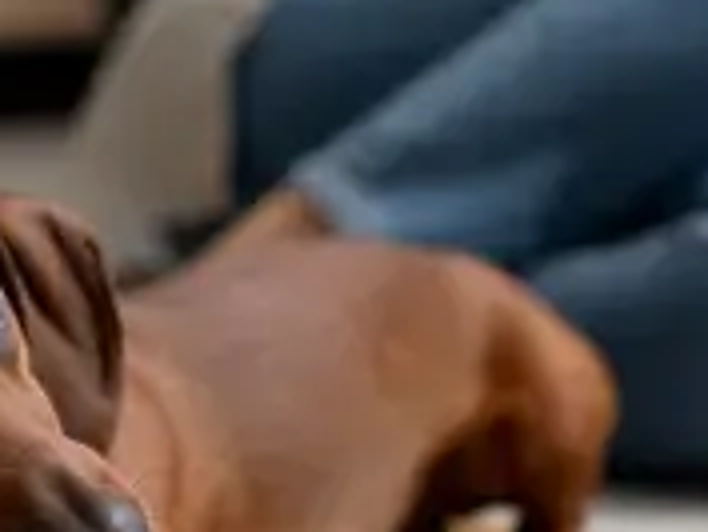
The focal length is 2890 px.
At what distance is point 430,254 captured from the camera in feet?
5.12

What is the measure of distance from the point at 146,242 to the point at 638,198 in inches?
26.4

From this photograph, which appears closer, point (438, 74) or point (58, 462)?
point (58, 462)

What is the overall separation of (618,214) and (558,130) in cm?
8

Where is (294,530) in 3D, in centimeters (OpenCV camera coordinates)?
(-3, 12, 134)

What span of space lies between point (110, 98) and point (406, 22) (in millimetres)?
321

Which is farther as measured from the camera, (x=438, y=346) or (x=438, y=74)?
(x=438, y=74)

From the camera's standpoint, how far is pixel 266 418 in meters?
1.35

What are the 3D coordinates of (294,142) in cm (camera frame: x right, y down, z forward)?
(-5, -9, 219)

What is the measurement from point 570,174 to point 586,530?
301 millimetres

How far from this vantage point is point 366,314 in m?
1.47

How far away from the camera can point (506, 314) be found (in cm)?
156

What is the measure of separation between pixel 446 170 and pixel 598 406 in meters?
0.33

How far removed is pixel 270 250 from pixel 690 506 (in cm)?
39

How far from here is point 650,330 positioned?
5.86 ft

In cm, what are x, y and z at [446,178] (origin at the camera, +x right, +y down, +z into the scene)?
(6, -6, 187)

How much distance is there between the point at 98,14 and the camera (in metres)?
5.03

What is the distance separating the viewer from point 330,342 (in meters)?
1.43

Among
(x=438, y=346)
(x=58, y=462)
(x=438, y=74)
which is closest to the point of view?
(x=58, y=462)

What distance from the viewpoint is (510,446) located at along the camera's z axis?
1.54 m

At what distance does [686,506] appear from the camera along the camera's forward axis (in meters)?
1.79

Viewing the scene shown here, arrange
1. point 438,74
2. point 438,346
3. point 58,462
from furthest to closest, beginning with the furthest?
point 438,74 → point 438,346 → point 58,462
